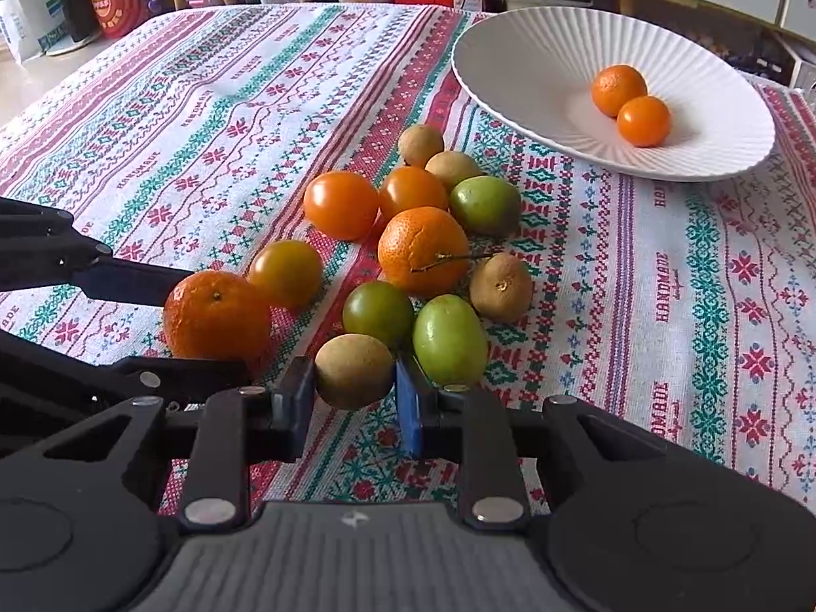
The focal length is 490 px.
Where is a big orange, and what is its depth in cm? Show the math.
Position in the image: (420, 243)
Opposite edges: (385, 228), (464, 273)
Size in pixels = √((464 − 385)² + (273 − 228)²) = 91 px
Physical size ≈ 3.7 cm
Depth = focal length × physical size / size in pixels = 490 × 3.7 / 91 = 19.9 cm
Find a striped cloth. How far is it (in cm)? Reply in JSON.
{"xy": [715, 317], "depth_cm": 17.1}
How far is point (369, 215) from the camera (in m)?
0.23
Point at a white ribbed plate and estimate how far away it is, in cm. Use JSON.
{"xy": [529, 65], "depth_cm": 30.0}
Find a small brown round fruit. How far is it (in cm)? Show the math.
Position in the image: (500, 284)
Opposite edges: (494, 320), (509, 253)
Size in pixels = √((509 − 494)² + (320 − 253)²) = 69 px
Physical size ≈ 2.7 cm
Depth = focal length × physical size / size in pixels = 490 × 2.7 / 69 = 19.2 cm
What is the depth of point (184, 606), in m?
0.04
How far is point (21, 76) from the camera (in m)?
1.51
